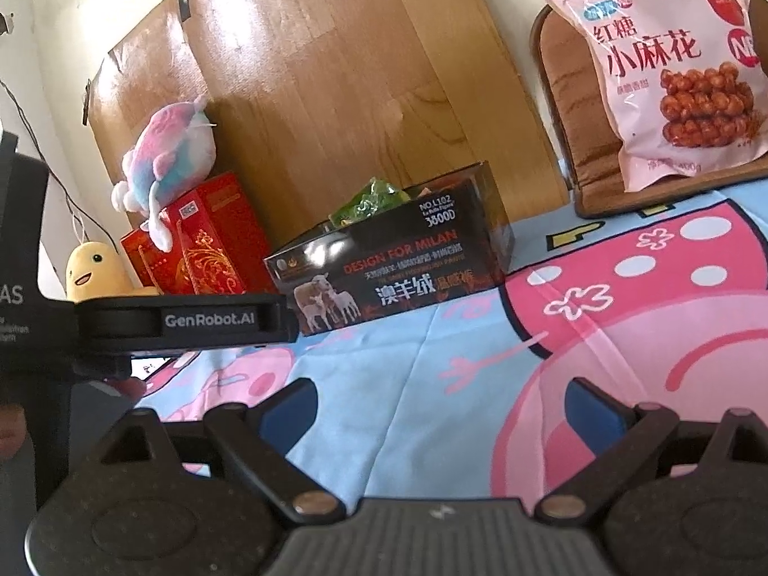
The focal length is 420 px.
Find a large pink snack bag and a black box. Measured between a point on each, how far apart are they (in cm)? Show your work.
Large pink snack bag: pixel (692, 103), depth ≈ 31.2 cm
Black box: pixel (442, 246), depth ≈ 31.1 cm
Offset across the image ≈ 27.1 cm
Depth offset = 31.2 − 31.1 = 0.1 cm
Distance = √(offset across the image² + depth offset²) = √(27.1² + 0.1²) = 27.1 cm
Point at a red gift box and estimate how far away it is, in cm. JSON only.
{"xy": [220, 246], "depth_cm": 49.4}
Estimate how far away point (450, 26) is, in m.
0.411
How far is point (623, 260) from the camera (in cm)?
26.9
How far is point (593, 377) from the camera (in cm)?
18.3
